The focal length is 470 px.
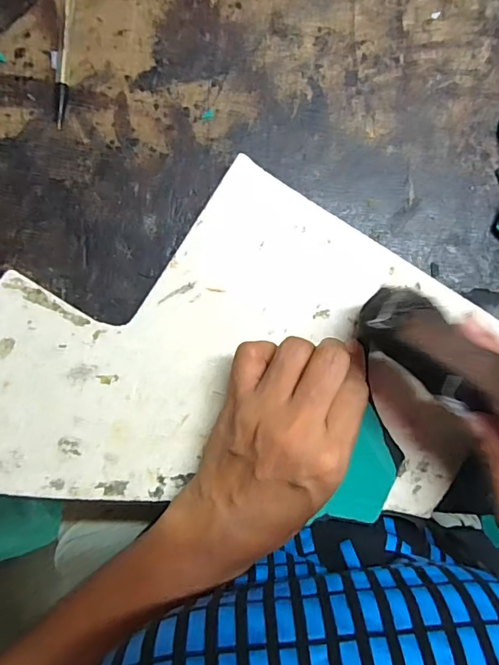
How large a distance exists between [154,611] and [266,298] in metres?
0.175

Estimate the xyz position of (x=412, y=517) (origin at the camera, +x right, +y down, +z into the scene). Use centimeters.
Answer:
(10.2, 11.5, 28.9)

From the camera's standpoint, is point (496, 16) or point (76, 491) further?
point (496, 16)

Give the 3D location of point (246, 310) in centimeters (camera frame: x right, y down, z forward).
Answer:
(-0.1, -1.4, 28.8)

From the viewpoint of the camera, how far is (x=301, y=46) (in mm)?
315

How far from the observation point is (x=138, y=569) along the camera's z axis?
244 mm

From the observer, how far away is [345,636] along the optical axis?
182 mm

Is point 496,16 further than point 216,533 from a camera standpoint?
Yes

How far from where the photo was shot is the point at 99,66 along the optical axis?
0.311 m

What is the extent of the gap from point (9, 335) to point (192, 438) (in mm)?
124

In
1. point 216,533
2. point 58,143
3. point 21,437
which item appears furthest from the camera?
point 58,143

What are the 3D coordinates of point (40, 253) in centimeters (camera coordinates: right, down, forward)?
(-13.4, -5.2, 30.7)

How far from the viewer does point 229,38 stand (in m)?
0.313

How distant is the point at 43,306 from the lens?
0.284m

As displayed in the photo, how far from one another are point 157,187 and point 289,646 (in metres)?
0.263

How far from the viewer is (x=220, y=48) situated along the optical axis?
313 millimetres

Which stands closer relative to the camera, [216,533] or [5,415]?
[216,533]

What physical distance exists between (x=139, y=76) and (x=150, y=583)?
307 millimetres

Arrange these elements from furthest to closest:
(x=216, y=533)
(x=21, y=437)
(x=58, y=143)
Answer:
1. (x=58, y=143)
2. (x=21, y=437)
3. (x=216, y=533)

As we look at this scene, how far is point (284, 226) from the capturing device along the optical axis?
0.289 metres

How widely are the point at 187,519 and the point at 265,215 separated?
18.1 cm

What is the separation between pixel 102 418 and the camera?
0.927ft

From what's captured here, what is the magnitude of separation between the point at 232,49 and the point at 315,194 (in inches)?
4.51
